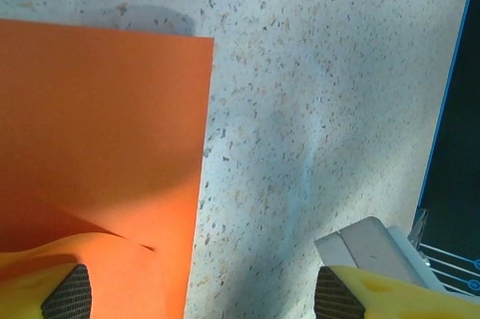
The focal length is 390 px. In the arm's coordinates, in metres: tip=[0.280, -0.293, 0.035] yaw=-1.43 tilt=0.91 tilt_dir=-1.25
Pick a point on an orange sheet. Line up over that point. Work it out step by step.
Orange sheet: at (29, 136)
Spot straight below the gripper: (137, 247)
Gap right in the picture ≈ -0.025 m
Gap up in the picture ≈ 0.039 m
Picture right, in the arm's axes = (cos(yaw), sin(yaw)) = (cos(-1.43), sin(-1.43)) = (0.140, -0.990)
Picture up, in the arm's axes = (-sin(yaw), cos(yaw)) = (0.990, 0.140)
Move = gap right * picture right + gap up * picture up = -0.025 * (0.140, -0.990) + 0.039 * (0.990, 0.140) = (0.035, 0.030) m
Target = tip + move = (0.280, -0.293) + (0.035, 0.030) = (0.315, -0.263) m
Length of the move = sqrt(0.035^2 + 0.030^2) = 0.046 m
Lined up before the move (within 0.02 m)? 0.046 >= 0.02, so no
